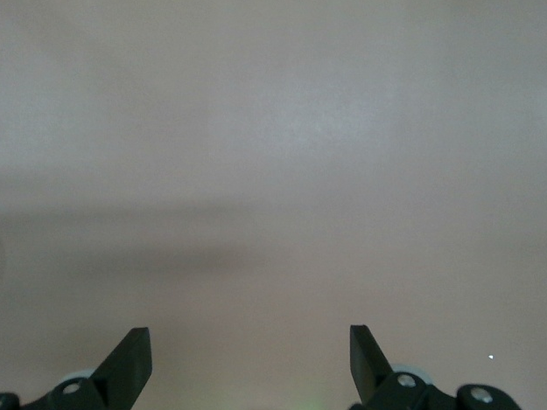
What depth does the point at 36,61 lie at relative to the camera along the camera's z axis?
0.581 metres

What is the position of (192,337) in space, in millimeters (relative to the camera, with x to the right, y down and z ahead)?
(-158, 261, 660)

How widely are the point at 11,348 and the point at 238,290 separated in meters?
0.454

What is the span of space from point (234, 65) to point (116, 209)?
1.103ft

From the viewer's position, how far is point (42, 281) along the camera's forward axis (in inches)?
24.97

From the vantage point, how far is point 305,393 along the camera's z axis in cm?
68.4

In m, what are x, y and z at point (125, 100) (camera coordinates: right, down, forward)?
(-0.261, -0.185, 0.595)

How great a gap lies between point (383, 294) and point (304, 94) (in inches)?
16.07

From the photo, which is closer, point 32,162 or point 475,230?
point 32,162

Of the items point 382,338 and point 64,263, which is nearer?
point 64,263

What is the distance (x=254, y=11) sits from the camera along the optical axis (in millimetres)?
581

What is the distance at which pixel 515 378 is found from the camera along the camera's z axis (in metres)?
0.693

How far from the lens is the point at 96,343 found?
65.5 centimetres

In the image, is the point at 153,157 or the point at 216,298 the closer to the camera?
the point at 153,157

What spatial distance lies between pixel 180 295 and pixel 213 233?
0.449 feet

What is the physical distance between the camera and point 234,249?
0.638 m

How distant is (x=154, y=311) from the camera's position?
65.0 centimetres

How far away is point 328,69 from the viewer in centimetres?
59.8

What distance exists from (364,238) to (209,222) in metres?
0.293

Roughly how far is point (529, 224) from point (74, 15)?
35.85 inches

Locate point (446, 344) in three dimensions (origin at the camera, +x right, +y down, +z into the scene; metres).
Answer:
(0.351, 0.284, 0.679)
